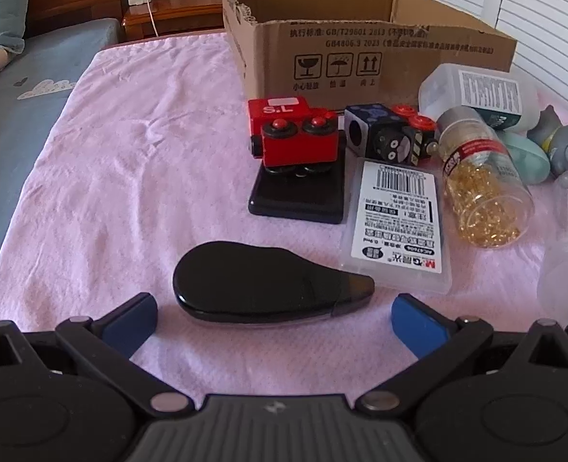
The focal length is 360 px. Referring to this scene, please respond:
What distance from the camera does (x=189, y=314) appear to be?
0.14 metres

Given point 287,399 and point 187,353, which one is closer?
point 287,399

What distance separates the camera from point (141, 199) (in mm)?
198

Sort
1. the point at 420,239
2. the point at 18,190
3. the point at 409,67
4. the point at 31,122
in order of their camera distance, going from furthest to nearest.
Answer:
the point at 31,122 → the point at 18,190 → the point at 409,67 → the point at 420,239

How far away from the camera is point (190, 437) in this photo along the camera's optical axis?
0.167 feet

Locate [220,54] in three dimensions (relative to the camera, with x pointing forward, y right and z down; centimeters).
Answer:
(36.0, -7.0, -19.6)

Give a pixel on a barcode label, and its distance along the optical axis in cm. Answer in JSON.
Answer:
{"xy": [399, 221], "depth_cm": 17.9}

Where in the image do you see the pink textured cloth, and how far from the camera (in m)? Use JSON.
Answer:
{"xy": [125, 197], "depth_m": 0.202}

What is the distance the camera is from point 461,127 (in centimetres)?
19.4

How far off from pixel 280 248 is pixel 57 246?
0.12 metres

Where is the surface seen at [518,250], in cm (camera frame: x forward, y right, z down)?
(17.9, 13.8, 1.3)

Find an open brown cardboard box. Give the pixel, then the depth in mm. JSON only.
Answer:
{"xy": [371, 38], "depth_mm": 224}

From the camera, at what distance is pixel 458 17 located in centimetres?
31.4

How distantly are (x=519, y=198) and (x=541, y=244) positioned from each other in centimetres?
5.6

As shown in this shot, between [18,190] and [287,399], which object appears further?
[18,190]

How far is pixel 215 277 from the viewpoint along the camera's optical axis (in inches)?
5.90

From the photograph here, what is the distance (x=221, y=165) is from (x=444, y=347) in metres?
0.18

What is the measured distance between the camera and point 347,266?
16.4cm

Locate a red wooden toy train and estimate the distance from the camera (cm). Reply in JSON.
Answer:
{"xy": [294, 134], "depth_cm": 18.3}

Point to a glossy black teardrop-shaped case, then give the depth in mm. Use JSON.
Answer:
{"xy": [260, 281], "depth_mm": 149}

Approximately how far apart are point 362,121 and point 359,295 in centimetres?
11.4

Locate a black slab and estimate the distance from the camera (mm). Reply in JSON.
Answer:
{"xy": [298, 199], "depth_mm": 190}

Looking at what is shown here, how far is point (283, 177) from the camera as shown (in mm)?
202
